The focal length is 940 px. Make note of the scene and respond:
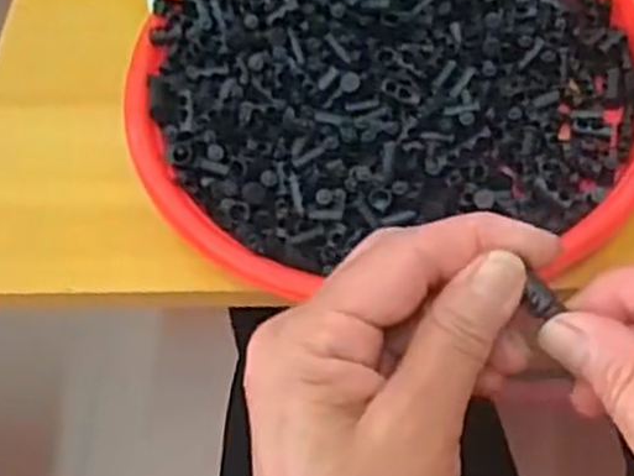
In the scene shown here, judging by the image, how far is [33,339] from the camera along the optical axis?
92.2 centimetres

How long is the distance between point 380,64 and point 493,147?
0.07 meters

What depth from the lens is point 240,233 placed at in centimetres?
38.9

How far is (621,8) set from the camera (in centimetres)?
43.1

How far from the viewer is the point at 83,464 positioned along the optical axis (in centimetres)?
92.8

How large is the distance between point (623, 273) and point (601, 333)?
0.02 m

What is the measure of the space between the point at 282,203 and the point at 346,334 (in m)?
0.16

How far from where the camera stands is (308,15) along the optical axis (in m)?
0.43

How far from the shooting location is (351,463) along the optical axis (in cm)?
22.0

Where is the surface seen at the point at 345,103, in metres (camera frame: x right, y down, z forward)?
(0.014, -0.058, 0.412)

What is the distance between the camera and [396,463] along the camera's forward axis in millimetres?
221

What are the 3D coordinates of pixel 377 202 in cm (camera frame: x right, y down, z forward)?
(2.6, -1.5, 39.1)

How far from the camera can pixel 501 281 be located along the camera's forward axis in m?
0.25

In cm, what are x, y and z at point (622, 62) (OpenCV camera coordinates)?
(14.0, -8.1, 42.0)

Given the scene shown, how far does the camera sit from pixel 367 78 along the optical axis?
418 millimetres

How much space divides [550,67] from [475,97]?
40 millimetres

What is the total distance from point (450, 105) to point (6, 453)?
0.66m

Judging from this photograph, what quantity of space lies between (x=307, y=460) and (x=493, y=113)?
22.3cm
